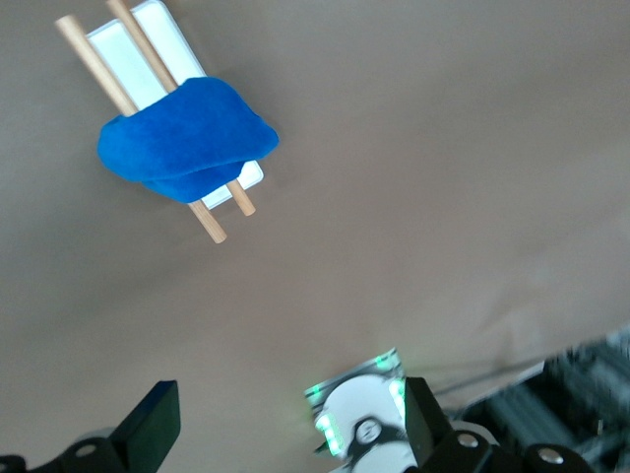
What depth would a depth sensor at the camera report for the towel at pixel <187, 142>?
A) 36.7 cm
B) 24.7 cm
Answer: A
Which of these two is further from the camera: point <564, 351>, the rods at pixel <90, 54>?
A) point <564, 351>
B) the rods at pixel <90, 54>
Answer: A
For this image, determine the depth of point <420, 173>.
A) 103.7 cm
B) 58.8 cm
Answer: B
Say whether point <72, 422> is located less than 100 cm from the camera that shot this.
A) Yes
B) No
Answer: A
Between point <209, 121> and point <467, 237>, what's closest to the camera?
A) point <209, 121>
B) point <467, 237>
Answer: A
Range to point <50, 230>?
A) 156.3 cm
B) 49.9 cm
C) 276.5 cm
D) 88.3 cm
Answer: B
